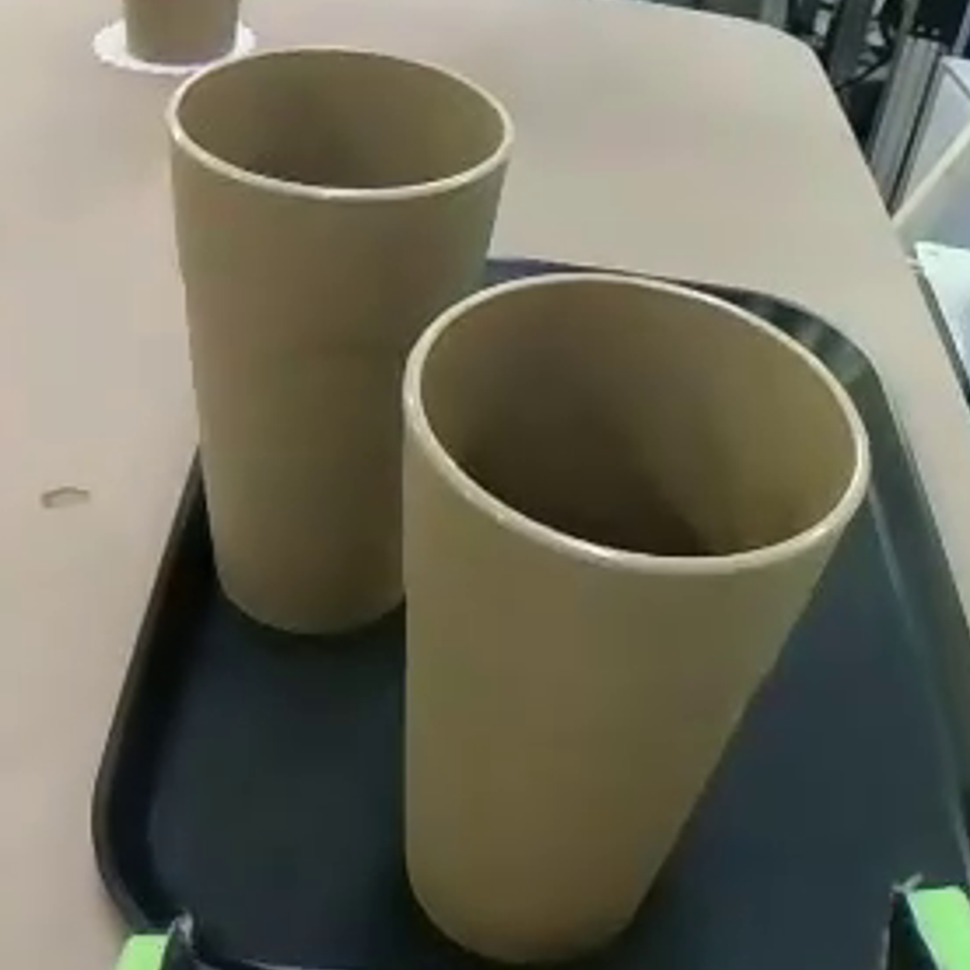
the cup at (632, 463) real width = 73 mm
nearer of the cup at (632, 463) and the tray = The cup
